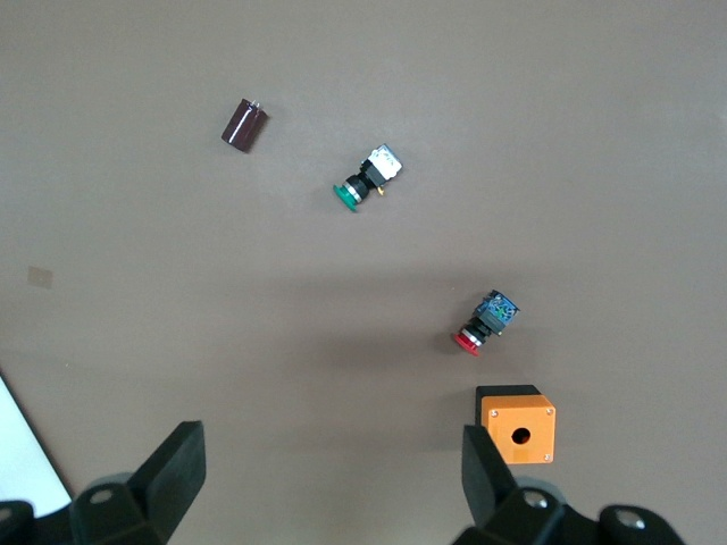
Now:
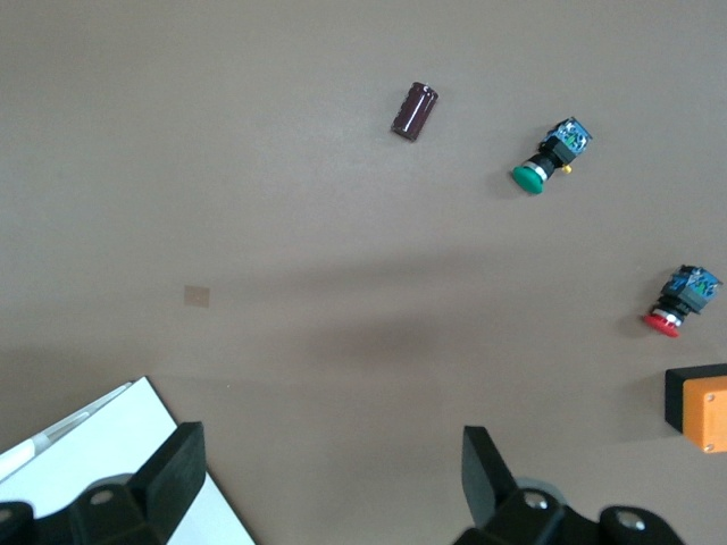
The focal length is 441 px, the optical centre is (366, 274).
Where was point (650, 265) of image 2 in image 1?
[463, 287]
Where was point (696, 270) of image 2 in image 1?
[498, 296]
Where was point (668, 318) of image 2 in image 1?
[470, 338]
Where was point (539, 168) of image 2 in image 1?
[351, 188]
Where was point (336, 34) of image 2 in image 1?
[179, 47]
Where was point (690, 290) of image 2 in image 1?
[489, 313]
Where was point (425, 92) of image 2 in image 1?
[250, 109]
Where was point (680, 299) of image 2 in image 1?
[482, 321]
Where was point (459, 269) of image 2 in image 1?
[285, 275]
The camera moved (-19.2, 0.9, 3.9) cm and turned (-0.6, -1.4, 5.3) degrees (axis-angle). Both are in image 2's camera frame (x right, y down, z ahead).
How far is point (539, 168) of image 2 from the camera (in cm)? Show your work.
Match in image 1: (351, 188)
Lens distortion: small
With the camera's turn undone = (351, 188) rotated by (0.6, 1.4, -5.3) degrees = (354, 185)
Disparity in x = 354 − 539 = -185 px
Pixels from centre = 354 − 366 = -12 px
Depth = (focal length × move right − pixels from centre × move ahead) ÷ disparity = (441 × (-19.2) − (-12) × 3.9) ÷ (-185) = (-8467.2 − (-46.8)) ÷ (-185) = -8420.4 ÷ (-185) = 45.5 cm
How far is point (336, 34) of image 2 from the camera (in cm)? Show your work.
Match in image 1: (179, 47)
Lens distortion: small
With the camera's turn undone = (179, 47) rotated by (0.6, 1.4, -5.3) degrees = (170, 61)
Disparity in x = 170 − 336 = -166 px
Pixels from centre = 170 − 366 = -196 px
Depth = (focal length × move right − pixels from centre × move ahead) ÷ disparity = (441 × (-19.2) − (-196) × 3.9) ÷ (-166) = (-8467.2 − (-764.4)) ÷ (-166) = -7702.8 ÷ (-166) = 46.4 cm
